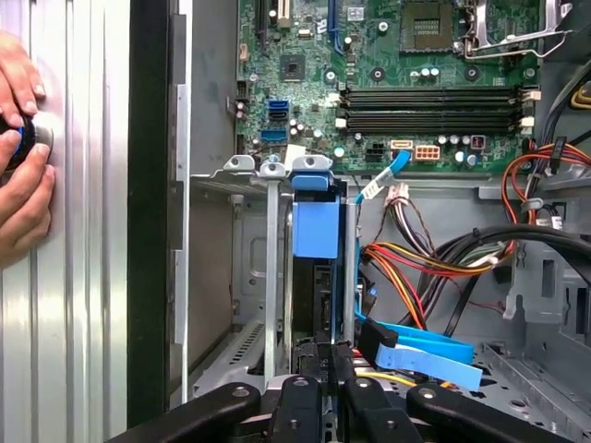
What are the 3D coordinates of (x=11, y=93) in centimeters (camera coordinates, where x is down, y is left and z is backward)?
(-12.4, 26.6, -33.7)

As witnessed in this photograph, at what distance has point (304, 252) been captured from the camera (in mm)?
175

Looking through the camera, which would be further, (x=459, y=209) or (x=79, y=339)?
(x=79, y=339)

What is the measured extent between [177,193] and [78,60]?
0.289m

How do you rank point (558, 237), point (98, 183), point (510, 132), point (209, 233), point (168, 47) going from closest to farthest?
point (168, 47) < point (558, 237) < point (209, 233) < point (510, 132) < point (98, 183)

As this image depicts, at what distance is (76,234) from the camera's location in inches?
14.32

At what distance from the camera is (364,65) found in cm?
30.9

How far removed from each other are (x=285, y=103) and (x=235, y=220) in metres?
0.113

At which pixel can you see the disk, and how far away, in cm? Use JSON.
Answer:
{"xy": [322, 287], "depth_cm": 17.9}

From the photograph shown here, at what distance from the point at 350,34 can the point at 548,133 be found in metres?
0.180

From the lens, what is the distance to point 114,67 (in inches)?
14.03

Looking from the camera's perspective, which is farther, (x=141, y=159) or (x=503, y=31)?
(x=503, y=31)

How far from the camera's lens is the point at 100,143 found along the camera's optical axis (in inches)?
14.14

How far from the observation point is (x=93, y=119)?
0.359 meters

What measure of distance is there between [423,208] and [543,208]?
0.087 m

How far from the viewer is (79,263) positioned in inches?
14.32

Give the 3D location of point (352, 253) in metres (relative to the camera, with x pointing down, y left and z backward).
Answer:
(0.014, -0.028, -0.183)

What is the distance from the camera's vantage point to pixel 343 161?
31.3cm
